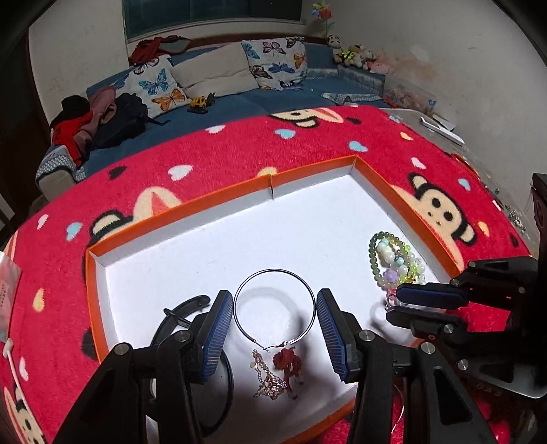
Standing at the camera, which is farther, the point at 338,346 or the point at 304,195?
the point at 304,195

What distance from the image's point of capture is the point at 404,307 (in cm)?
12.0

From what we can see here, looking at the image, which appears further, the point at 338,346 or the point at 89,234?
the point at 89,234

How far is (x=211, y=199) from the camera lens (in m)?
0.183

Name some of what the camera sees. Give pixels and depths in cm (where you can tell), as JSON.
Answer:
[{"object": "hoop earring", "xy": [274, 306]}, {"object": "orange tray", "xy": [379, 180], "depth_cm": 22.1}, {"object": "red blanket", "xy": [239, 159], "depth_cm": 26.4}]

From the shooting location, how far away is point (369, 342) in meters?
0.068

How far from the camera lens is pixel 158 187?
0.231 m

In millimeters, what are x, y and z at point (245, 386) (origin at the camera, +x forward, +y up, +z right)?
(115, -111, -20)

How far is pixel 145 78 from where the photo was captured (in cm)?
101.8

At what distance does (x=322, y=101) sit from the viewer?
129.8cm

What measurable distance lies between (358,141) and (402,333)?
288mm

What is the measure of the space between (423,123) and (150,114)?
1.382 meters

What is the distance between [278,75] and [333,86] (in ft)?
1.570

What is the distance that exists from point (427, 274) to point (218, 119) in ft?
3.822

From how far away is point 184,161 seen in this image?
0.261 meters

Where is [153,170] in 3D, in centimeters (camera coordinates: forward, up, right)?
(25.1, 7.1, -15.9)

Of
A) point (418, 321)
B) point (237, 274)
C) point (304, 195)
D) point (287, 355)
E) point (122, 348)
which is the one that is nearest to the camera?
point (122, 348)

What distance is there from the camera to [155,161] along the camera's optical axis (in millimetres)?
264
